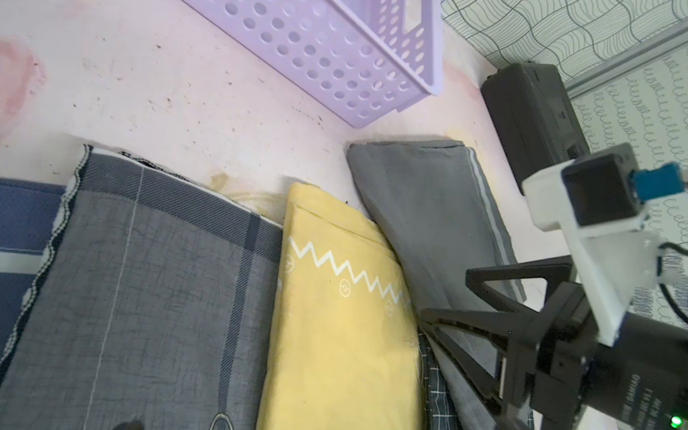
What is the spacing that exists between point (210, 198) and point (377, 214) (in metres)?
0.150

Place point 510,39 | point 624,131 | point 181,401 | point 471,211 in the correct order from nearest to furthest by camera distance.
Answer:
point 181,401 → point 471,211 → point 510,39 → point 624,131

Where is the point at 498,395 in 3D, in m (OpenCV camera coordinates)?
(0.099, 0.110, 0.239)

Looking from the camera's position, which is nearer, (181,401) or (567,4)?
(181,401)

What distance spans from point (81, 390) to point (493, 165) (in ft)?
1.738

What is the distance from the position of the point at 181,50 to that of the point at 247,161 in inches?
3.20

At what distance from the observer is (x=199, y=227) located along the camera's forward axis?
0.198 m

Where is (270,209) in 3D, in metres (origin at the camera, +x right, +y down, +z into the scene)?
(-0.053, -0.003, 0.259)

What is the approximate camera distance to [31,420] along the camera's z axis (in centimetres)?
13.0

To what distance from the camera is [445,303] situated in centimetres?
32.8

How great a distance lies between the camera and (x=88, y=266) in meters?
0.157

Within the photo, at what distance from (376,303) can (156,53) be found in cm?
21.5

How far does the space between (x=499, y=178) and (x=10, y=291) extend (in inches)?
21.51

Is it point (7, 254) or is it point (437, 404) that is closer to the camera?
point (7, 254)

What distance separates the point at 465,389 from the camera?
0.291 m

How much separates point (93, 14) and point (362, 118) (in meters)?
0.204

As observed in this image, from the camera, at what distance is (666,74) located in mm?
696

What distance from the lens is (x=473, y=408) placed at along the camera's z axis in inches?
11.38

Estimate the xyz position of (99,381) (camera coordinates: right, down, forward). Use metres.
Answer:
(-0.105, 0.067, 0.148)

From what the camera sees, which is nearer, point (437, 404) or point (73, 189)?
point (73, 189)

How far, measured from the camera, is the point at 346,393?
22.8cm

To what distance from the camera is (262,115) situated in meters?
0.278

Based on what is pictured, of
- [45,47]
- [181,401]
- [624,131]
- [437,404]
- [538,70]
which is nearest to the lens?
[181,401]
